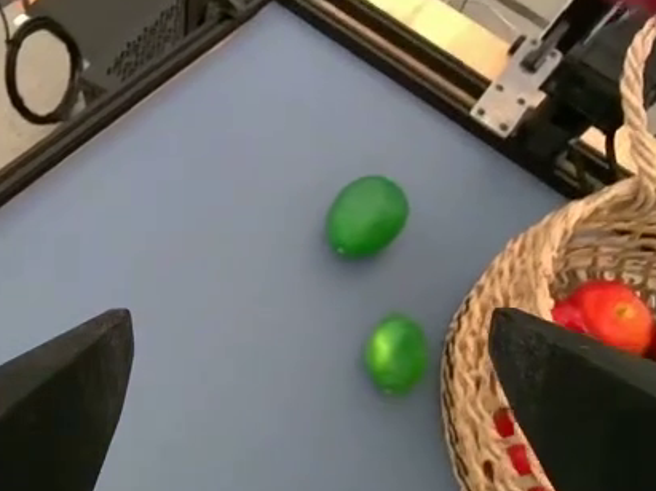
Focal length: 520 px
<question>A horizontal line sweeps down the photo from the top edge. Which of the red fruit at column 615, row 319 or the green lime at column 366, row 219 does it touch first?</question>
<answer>The green lime.</answer>
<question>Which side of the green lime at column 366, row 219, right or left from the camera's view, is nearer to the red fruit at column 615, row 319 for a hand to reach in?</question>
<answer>Right.</answer>
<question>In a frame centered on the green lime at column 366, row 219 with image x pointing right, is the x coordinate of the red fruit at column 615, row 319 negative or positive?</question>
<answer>Positive.</answer>
